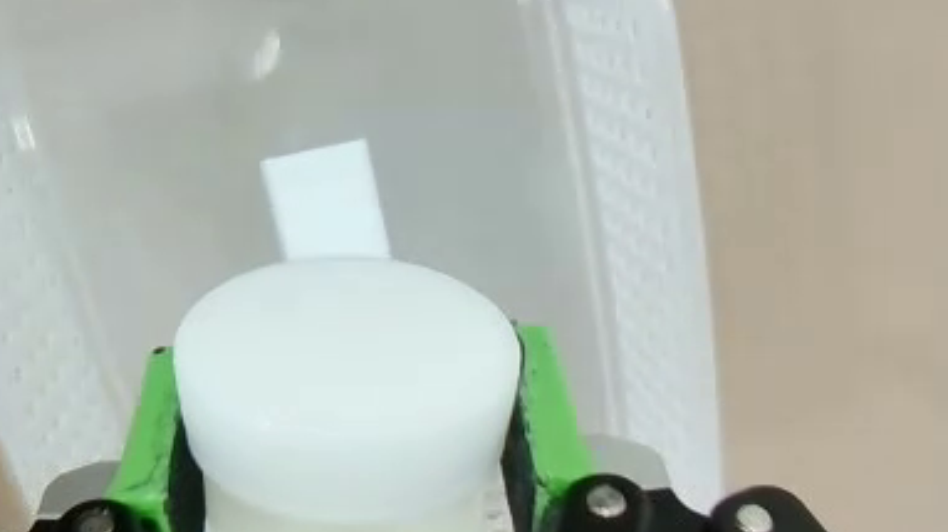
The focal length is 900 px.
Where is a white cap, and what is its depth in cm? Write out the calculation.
Pixel: (340, 387)
Edge pixels: (179, 390), (513, 390)
Size in the image = 513 − 179 = 334 px
Actual size ≈ 5.2 cm
Distance = focal length × actual size / size in the image = 900 × 5.2 / 334 = 14.0 cm
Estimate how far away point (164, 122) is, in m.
0.30
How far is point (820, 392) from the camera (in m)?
0.34
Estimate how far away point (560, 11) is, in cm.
29.1
